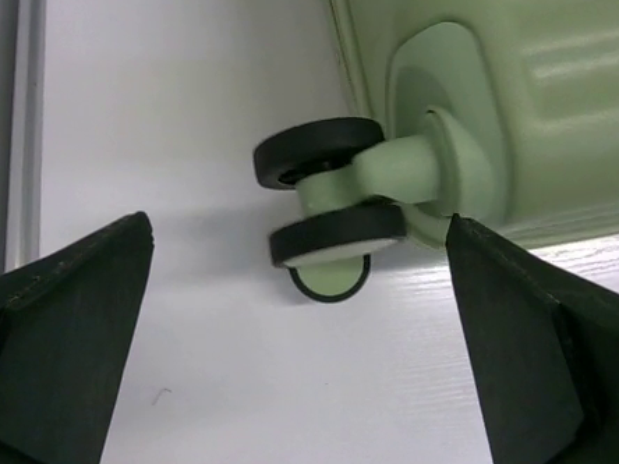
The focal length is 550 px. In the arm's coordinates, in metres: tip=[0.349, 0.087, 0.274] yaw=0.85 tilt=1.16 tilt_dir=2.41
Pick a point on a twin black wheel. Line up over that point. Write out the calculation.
Twin black wheel: at (360, 230)
Where the gripper would land: (308, 284)
Error right in the picture ≈ 0.022 m
Error up in the picture ≈ 0.009 m
Picture right, in the arm's axes = (cos(yaw), sin(yaw)) = (cos(0.85), sin(0.85)) = (0.660, 0.751)
Picture up, in the arm's axes = (-sin(yaw), cos(yaw)) = (-0.751, 0.660)
Move = error right × picture right + error up × picture up = 0.022 × (0.660, 0.751) + 0.009 × (-0.751, 0.660) = (0.008, 0.022) m
Target = tip + move = (0.349, 0.087) + (0.008, 0.022) = (0.357, 0.109) m
Length of the move = √(0.008² + 0.022²) = 0.023 m
Lined up already (within 0.02 m)? 0.023 ≥ 0.02, so no
